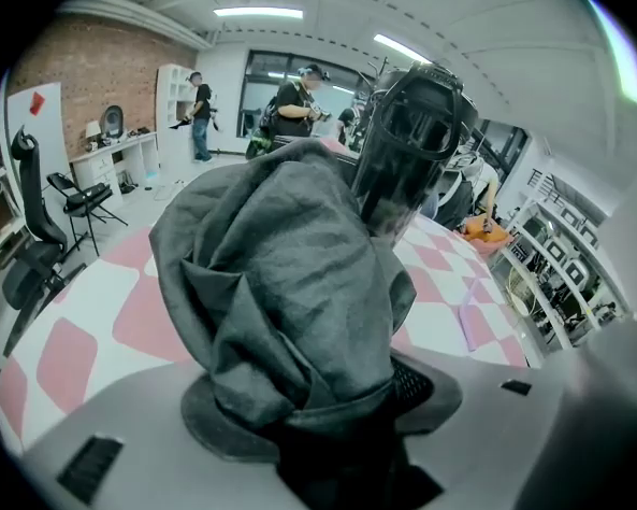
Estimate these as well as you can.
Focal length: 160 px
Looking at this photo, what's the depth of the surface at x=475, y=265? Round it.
30 centimeters
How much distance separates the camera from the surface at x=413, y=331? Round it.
14 centimeters
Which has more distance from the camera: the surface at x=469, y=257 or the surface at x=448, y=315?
the surface at x=469, y=257
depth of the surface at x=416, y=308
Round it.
16 centimeters
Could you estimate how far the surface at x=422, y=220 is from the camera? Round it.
41 centimeters
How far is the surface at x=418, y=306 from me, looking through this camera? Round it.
17 centimeters
